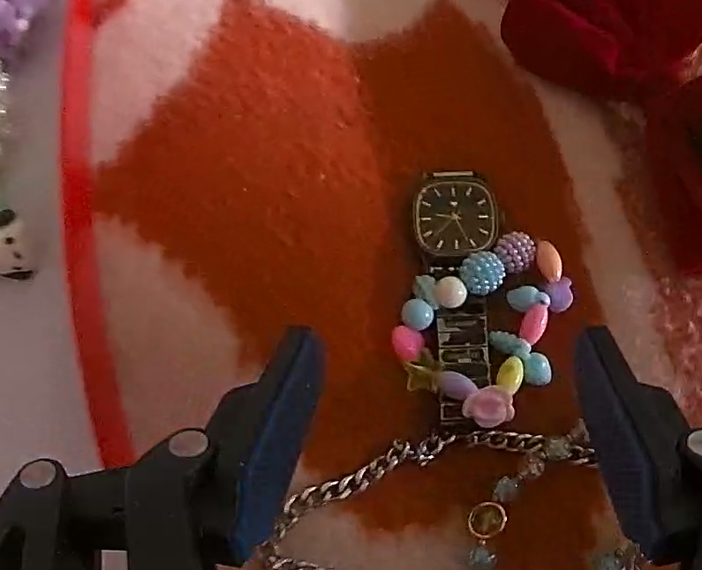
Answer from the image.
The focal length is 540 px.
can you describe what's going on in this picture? a gripper is reaching over some jewelry lying on a fuzzy surface with rust-orange and pale patches. a metal-band wristwatch has a bracelet of pastel beads draped over it, with a silver chain just below. there's something dark red and fabric-like in the top right corner.
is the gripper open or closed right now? it's open, with a wide gap between its fingers.
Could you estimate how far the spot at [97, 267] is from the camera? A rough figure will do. Roughly 152 mm
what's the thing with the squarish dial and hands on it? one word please watch
